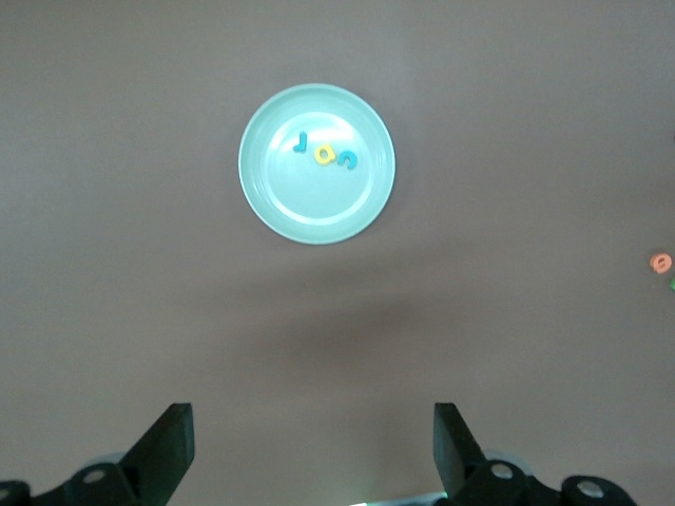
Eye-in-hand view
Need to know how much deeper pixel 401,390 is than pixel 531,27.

0.094 m

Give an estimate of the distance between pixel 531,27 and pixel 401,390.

0.518 m

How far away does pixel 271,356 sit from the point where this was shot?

0.591 m

